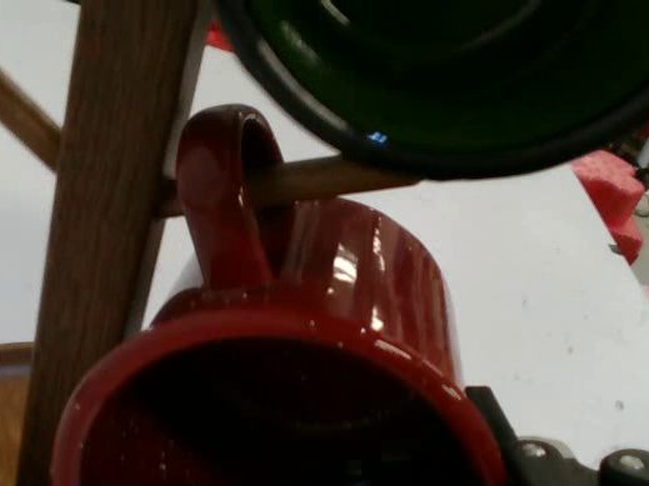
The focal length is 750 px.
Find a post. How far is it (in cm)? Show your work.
Position in the image: (110, 188)
Edge pixels: (48, 253), (152, 268)
Size in the image = √((152 - 48)² + (268 - 253)²) = 105 px
Actual size ≈ 2.5 cm
Distance = focal length × actual size / size in the image = 750 × 2.5 / 105 = 17.9 cm
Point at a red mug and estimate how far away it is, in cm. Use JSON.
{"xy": [334, 287], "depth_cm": 13.8}
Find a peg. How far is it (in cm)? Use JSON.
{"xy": [308, 183], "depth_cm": 17.2}
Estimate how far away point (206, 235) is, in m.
0.137
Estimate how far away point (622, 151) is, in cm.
259.4
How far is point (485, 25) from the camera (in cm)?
18.4
